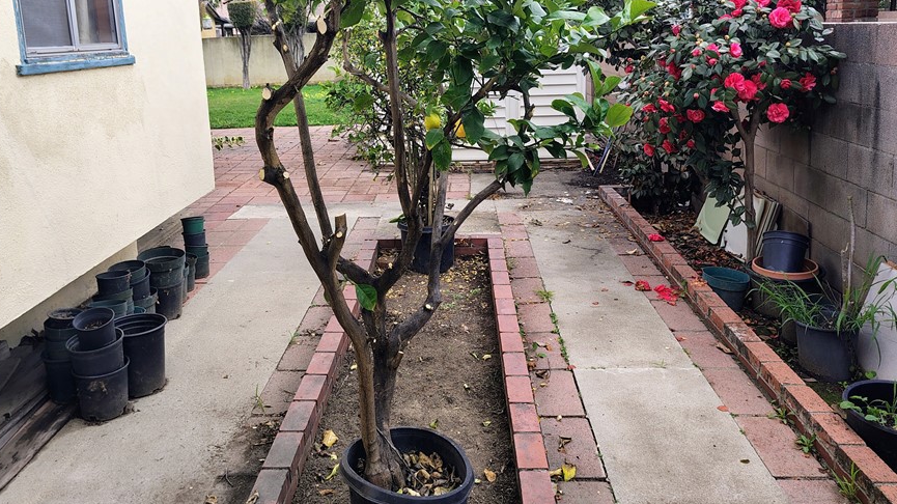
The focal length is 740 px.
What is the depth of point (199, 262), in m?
4.669
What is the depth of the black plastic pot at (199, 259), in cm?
474.4
